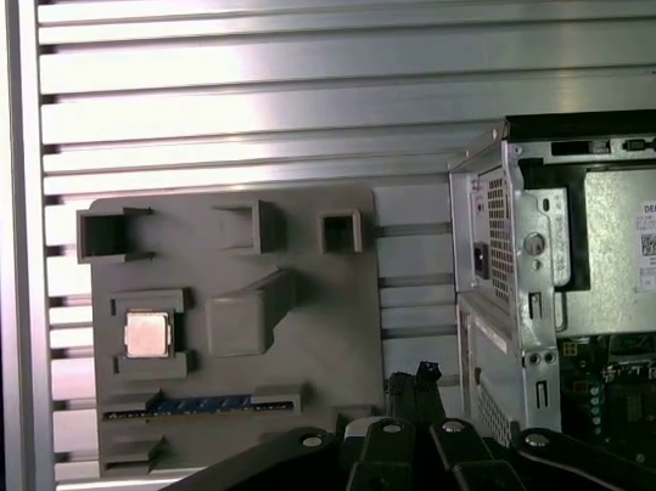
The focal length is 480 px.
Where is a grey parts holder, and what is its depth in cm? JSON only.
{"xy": [236, 299], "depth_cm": 23.2}
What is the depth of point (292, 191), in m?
0.376
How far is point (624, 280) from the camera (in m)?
0.222
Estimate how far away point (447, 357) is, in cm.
37.7
